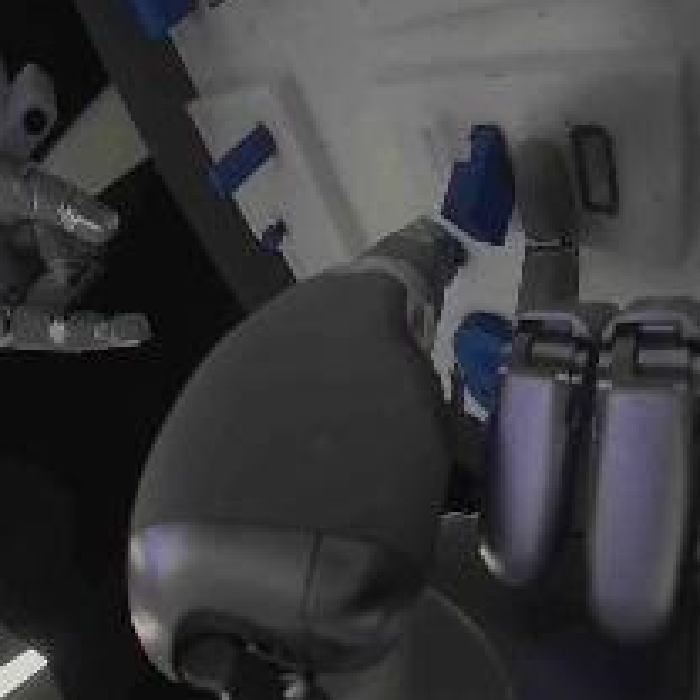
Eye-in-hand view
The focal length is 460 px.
Operator: Given the surface at column 489, row 341 and the surface at column 176, row 169, return the one farther from the camera.
Robot: the surface at column 176, row 169
Operator: Given the surface at column 102, row 42 and the surface at column 587, row 210, return the one farther from the camera.
Robot: the surface at column 102, row 42
Operator: Given the surface at column 378, row 35 and the surface at column 213, row 112, return the one farther from the camera.
Robot: the surface at column 213, row 112
